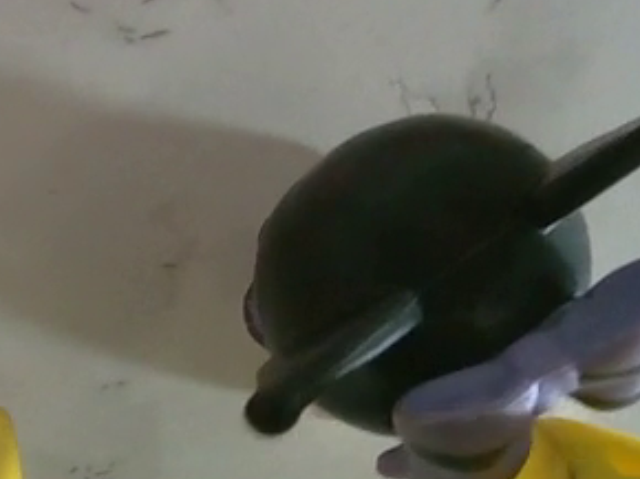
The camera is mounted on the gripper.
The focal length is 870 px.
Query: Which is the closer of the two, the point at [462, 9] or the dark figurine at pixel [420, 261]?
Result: The dark figurine at pixel [420, 261].
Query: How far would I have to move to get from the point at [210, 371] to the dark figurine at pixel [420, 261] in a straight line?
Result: 5.0 cm.
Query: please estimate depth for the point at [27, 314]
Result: 11.5 cm.
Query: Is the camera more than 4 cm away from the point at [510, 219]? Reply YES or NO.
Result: YES.
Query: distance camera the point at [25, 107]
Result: 11.5 cm.
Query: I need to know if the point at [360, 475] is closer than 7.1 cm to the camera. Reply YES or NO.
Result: NO.
